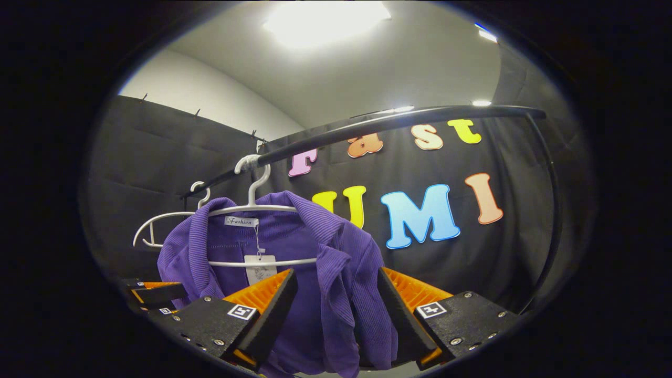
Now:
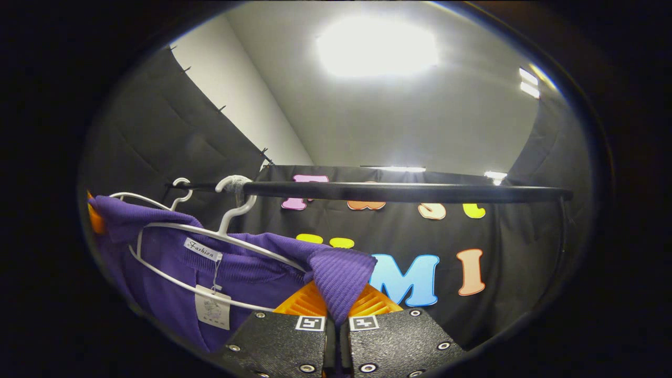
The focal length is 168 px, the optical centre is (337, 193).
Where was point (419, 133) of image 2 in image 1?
[396, 75]
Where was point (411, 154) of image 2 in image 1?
[396, 96]
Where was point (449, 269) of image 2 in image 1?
[461, 196]
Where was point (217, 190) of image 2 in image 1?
[236, 172]
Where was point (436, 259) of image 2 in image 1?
[445, 188]
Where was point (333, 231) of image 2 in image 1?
[343, 182]
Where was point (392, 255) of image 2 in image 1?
[404, 191]
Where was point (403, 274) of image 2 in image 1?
[419, 207]
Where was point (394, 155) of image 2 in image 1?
[379, 103]
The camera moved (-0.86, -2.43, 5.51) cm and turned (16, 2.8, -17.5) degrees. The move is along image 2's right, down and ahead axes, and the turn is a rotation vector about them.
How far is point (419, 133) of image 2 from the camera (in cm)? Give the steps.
In image 1: (396, 75)
Lens distortion: too large to triangulate
Depth by eye ≈ 192.1 cm
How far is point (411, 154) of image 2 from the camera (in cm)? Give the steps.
In image 1: (396, 96)
Lens distortion: too large to triangulate
Depth by eye ≈ 230.6 cm
